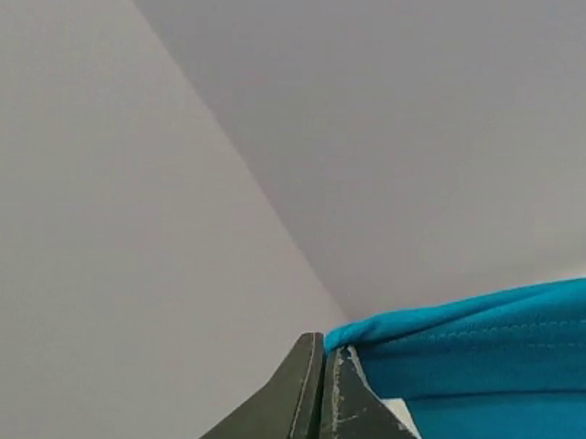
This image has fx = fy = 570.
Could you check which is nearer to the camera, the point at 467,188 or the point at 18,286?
point at 18,286

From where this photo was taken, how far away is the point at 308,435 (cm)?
8

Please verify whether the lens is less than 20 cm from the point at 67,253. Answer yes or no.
no

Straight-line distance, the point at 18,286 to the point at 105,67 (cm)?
24

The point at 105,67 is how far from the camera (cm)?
51

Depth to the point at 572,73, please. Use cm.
59

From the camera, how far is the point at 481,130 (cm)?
64

